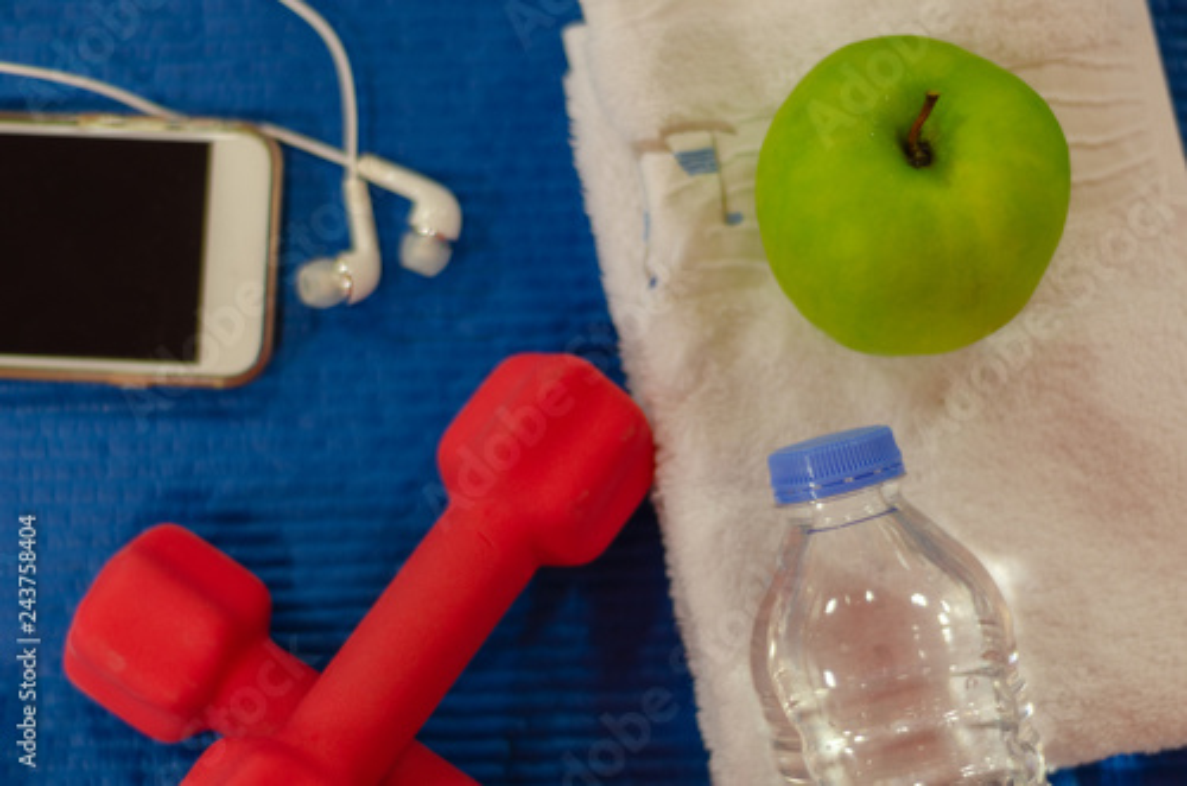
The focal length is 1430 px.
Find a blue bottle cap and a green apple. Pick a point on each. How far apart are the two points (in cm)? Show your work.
Blue bottle cap: pixel (834, 464), depth ≈ 33.7 cm
Green apple: pixel (912, 195), depth ≈ 33.3 cm
Gap across the image ≈ 6.5 cm
Depth gap = 33.7 - 33.3 = 0.4 cm
Distance = √(gap across the image² + depth gap²) = √(6.5² + 0.4²) = 6.5 cm
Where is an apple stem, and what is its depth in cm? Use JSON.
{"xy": [912, 136], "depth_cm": 34.1}
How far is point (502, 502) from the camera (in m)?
0.358
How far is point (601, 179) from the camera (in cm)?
40.3
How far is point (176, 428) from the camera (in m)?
0.406
